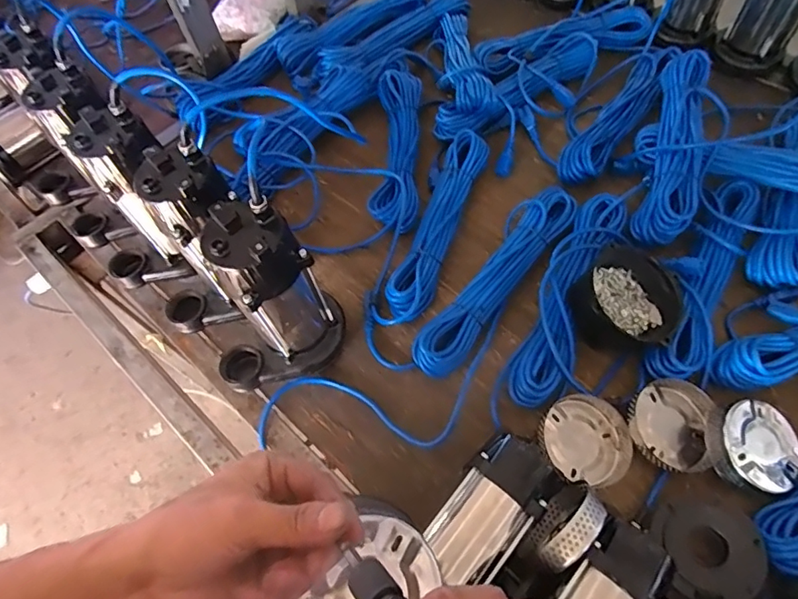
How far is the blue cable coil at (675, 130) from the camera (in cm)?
76.4
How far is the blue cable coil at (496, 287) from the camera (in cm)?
72.6
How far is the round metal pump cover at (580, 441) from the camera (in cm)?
60.9
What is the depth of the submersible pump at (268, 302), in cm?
58.6
